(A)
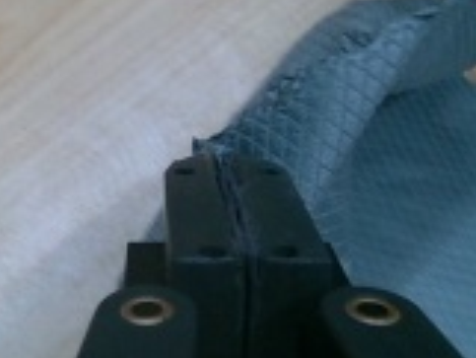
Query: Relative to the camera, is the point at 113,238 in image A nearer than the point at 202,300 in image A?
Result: no
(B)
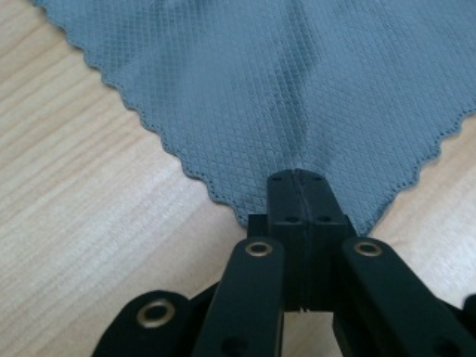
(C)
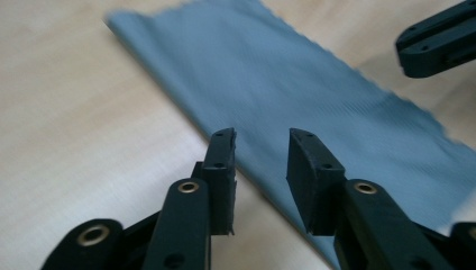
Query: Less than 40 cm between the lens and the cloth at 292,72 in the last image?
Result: yes
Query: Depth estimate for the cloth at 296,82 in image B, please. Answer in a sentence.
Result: The cloth at 296,82 in image B appears at a camera distance of 13.0 cm.
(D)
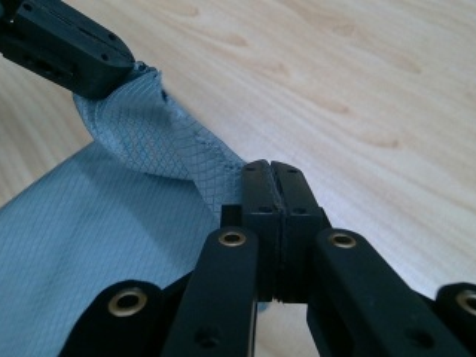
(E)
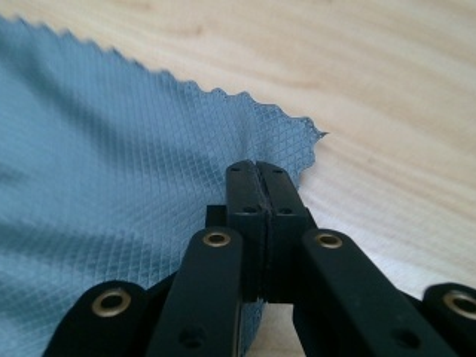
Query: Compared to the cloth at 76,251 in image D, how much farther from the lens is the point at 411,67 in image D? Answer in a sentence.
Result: The depth of the point at 411,67 in image D exceeds that of the cloth at 76,251 in image D by 5.6 cm.
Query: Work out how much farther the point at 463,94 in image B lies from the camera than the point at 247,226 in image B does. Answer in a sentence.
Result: The depth of the point at 463,94 in image B exceeds that of the point at 247,226 in image B by 2.0 cm.
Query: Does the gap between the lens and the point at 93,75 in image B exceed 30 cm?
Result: no
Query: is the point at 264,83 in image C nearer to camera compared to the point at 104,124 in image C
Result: no
